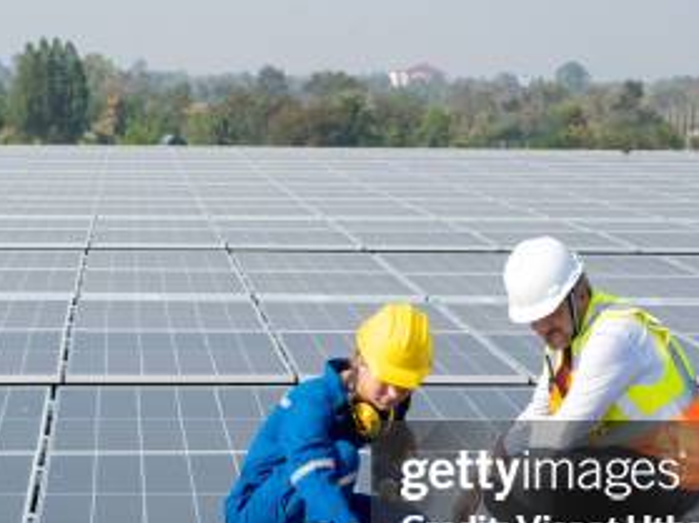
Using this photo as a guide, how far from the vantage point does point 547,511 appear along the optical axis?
24.6 ft

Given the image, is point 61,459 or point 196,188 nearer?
point 61,459

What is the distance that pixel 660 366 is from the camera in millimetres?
7350

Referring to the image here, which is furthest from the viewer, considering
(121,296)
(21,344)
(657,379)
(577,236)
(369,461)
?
(577,236)

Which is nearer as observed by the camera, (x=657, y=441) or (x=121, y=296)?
(x=657, y=441)

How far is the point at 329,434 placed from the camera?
7.09 metres

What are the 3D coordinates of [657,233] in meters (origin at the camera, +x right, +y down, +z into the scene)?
(4.69, -0.41, 22.72)

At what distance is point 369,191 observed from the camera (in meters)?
29.6

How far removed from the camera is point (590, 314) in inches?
293

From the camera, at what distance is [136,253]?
19.1 metres

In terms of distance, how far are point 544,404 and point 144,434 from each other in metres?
3.15

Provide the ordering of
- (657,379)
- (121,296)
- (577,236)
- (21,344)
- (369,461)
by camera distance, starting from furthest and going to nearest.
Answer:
(577,236)
(121,296)
(21,344)
(369,461)
(657,379)

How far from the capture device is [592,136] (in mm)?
79028

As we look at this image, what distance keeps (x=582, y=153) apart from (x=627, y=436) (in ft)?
123

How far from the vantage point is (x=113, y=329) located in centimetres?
1350

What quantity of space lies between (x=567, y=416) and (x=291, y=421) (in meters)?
1.35

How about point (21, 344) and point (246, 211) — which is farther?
point (246, 211)

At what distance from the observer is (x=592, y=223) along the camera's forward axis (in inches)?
942

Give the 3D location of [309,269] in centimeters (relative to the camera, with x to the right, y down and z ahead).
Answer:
(-50, 9, 1797)

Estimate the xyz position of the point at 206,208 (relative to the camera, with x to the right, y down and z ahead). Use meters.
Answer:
(-2.49, -0.92, 25.31)

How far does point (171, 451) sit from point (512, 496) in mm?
2584

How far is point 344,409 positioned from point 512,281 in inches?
41.3

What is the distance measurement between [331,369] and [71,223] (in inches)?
628
